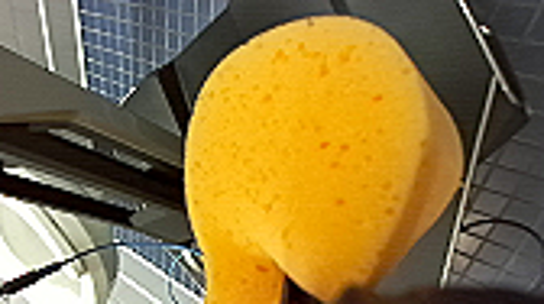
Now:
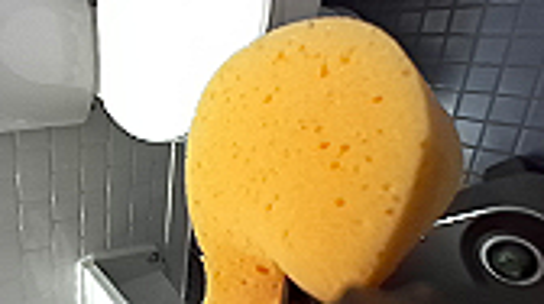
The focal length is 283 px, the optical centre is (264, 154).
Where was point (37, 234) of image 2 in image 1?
out of view
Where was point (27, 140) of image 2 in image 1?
out of view
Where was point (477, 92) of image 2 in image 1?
out of view
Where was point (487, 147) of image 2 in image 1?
out of view
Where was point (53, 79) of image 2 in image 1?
out of view
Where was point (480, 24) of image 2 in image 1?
out of view
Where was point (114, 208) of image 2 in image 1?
out of view
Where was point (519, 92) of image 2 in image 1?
out of view
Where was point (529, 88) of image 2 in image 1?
out of view
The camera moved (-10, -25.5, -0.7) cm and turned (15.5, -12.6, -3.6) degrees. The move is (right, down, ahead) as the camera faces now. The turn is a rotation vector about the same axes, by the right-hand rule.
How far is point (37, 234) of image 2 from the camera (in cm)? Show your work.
Match in image 1: out of view, so can't triangulate
Depth by eye ≈ 83.7 cm
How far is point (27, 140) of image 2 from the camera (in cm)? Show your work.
Match in image 1: out of view, so can't triangulate
Depth by eye ≈ 77.0 cm
